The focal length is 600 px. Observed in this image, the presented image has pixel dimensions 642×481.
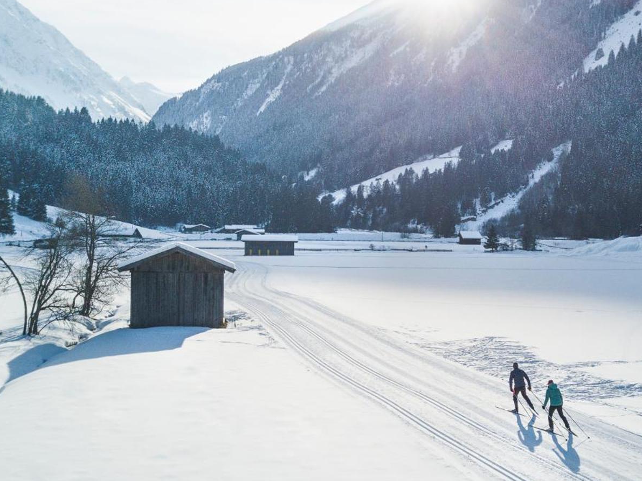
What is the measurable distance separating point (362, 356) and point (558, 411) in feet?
37.3

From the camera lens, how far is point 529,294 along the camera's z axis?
149ft

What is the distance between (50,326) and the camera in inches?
1476

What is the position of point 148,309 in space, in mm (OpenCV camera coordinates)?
(-9201, 3810, 34223)

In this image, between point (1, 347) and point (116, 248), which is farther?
point (116, 248)

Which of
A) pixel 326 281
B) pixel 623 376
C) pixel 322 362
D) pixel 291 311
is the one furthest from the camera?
pixel 326 281

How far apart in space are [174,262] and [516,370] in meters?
22.2

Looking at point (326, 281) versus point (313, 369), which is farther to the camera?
point (326, 281)

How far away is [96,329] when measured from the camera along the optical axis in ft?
130

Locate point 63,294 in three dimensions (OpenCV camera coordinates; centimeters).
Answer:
(-2084, 448, 5284)

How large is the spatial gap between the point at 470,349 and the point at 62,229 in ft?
86.0

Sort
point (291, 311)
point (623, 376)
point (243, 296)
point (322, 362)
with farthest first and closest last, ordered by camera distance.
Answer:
point (243, 296) > point (291, 311) > point (322, 362) > point (623, 376)

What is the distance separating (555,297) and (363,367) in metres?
25.2

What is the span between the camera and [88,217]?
40056mm

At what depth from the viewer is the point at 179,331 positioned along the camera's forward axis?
107ft

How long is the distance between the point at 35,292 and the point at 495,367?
26.2 metres

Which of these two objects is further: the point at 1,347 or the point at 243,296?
the point at 243,296

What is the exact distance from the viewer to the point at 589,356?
2460cm

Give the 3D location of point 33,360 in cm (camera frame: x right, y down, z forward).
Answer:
(-1314, 559, 2998)

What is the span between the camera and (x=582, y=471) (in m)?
12.5

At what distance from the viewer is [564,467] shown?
12817 mm

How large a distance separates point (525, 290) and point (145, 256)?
30143 millimetres

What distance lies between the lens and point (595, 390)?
1965 centimetres
